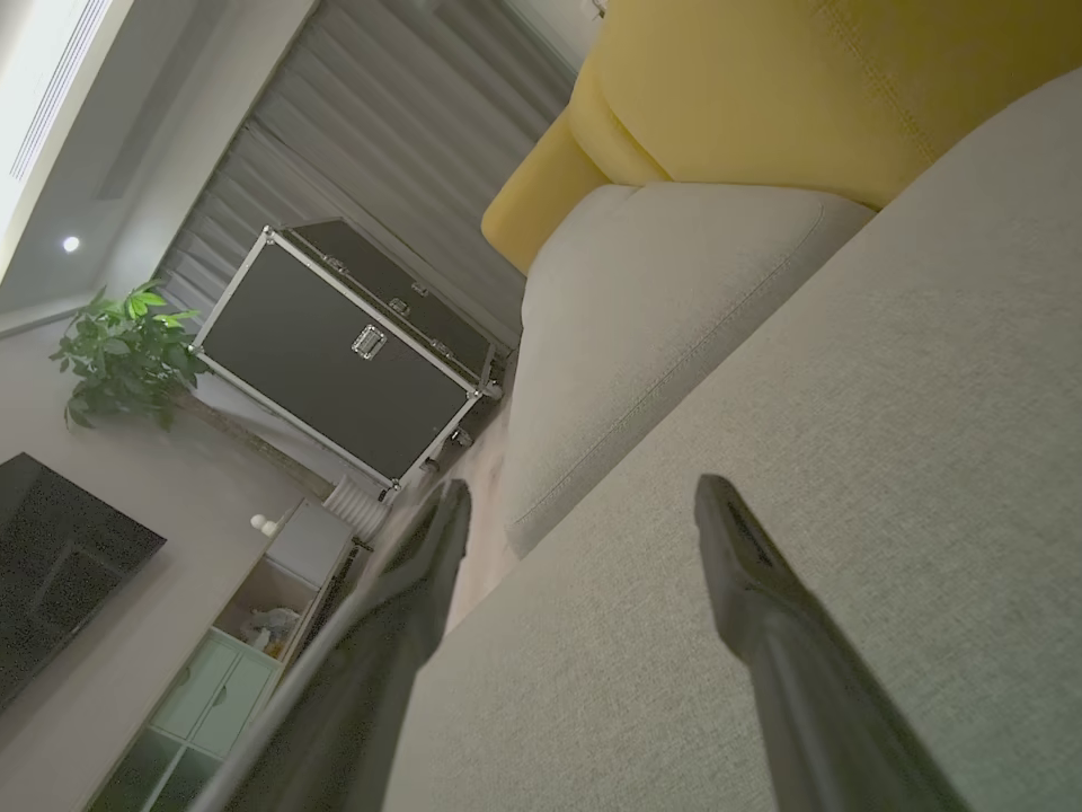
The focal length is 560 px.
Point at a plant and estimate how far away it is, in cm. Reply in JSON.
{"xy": [123, 350], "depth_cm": 283.5}
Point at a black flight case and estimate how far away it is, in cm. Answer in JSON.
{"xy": [348, 350], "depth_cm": 257.7}
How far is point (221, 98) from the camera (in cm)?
302.8
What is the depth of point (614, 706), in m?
0.256
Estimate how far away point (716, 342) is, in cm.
57.6
